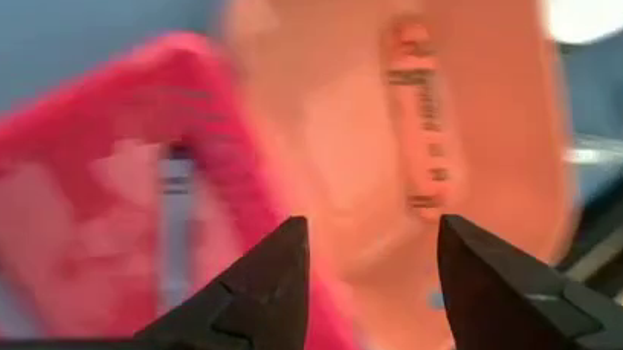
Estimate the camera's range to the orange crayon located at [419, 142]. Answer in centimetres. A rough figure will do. 23 cm.
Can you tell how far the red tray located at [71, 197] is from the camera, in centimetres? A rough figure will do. 17 cm.
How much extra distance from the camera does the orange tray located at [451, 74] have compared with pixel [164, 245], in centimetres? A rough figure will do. 3 cm.
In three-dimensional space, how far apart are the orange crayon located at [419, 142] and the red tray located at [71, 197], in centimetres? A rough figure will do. 14 cm.
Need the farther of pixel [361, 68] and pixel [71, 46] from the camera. Pixel [361, 68].
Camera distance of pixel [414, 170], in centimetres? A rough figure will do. 23 cm.
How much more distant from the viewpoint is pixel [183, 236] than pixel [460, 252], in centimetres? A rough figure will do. 9 cm.
